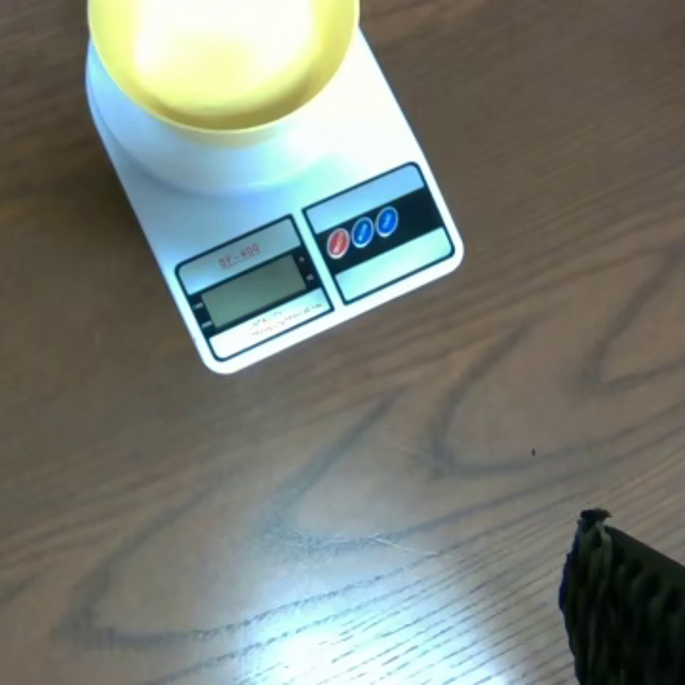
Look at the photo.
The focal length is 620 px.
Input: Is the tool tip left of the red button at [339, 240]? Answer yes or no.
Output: yes
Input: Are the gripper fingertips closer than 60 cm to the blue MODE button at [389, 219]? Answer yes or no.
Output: yes
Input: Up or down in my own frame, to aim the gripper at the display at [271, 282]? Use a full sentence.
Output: To aim directly at the display at [271, 282], the end effector must shift, in its own frame, down.
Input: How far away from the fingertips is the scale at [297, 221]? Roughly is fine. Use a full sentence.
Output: From the end effector fingertips to the scale it is 25 cm.
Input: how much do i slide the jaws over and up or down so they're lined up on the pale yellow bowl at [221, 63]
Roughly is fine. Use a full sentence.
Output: Aligning the claw with the pale yellow bowl in the gripper frame takes 3 cm to the left and 6 cm up.
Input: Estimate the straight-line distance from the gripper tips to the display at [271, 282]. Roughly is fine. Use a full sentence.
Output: Measured from the fingertips, the display at [271, 282] is 24 cm away.
